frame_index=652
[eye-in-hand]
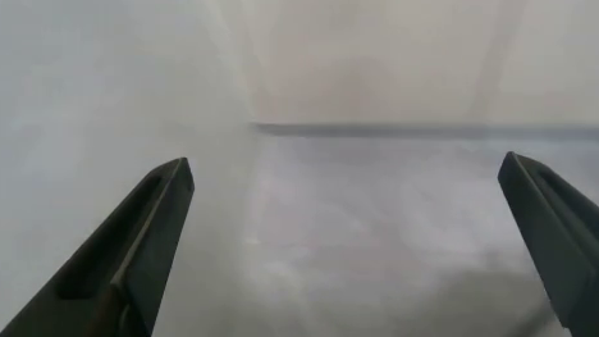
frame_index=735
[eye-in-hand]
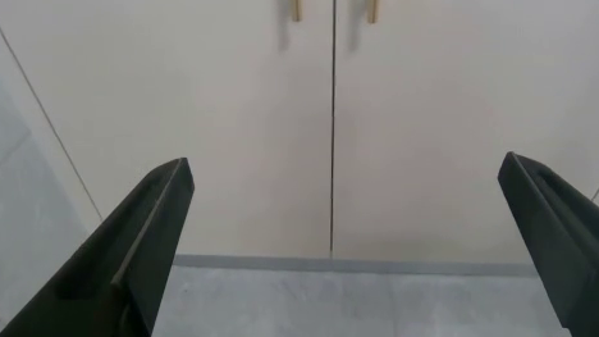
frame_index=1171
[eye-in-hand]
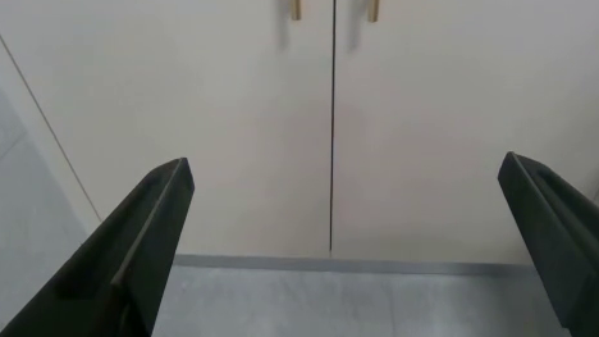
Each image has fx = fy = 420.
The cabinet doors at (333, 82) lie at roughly 53.5 centimeters from the camera.
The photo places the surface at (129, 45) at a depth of 51.8 centimeters.
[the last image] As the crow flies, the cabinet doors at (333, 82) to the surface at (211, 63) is 15.3 centimeters.
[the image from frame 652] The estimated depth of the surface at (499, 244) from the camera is 78.0 centimeters.
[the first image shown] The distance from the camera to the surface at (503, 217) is 80.7 centimeters.
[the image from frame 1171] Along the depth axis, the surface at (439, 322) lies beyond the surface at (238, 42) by 25.9 centimeters.
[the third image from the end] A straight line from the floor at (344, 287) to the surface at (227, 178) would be 30.0 centimeters long.
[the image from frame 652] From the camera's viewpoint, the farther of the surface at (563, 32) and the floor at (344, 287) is the floor at (344, 287).
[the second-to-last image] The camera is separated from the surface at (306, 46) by 50.8 centimeters.
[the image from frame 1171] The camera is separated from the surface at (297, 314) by 79.2 centimeters.
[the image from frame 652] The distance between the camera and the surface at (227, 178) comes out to 74.0 centimeters.
